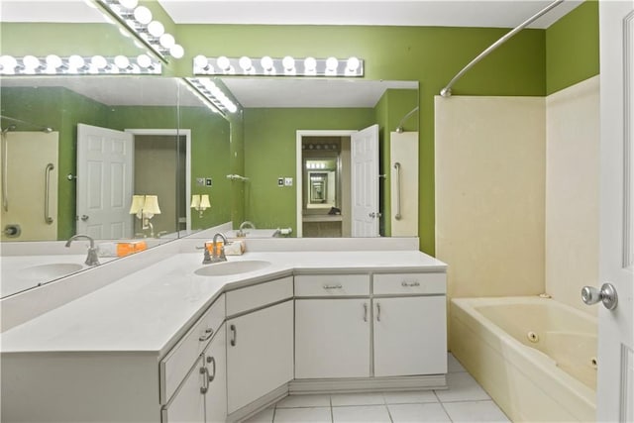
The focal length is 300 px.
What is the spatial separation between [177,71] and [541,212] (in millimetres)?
2917

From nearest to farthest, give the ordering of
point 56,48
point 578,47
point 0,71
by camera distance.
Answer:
point 0,71 → point 56,48 → point 578,47

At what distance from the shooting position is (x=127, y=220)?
1.53 metres

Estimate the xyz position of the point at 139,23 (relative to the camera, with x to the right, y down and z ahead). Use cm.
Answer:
(-105, -111, 177)

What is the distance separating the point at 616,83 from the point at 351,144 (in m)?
1.53

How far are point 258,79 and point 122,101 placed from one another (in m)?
0.96

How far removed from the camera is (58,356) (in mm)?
793

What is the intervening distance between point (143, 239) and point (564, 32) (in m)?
3.13

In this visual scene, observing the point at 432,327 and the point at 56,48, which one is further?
the point at 432,327

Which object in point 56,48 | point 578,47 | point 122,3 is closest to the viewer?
point 56,48

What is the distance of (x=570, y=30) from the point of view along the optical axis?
2.11 m

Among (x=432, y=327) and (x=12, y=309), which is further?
(x=432, y=327)

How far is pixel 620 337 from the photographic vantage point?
80 cm

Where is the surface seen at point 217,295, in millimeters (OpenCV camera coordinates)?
(-427, 361, 1290)

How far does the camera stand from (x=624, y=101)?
80 centimetres

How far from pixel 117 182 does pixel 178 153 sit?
66cm

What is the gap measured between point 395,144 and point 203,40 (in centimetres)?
161

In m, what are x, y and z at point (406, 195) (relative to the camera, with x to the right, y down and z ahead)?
(0.68, -0.12, 2.27)

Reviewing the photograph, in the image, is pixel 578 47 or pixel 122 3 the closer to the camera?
pixel 122 3

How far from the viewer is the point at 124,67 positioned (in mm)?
1598

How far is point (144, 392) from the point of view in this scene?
806mm

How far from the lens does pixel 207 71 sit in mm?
2193

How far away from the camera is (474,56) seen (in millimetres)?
2305
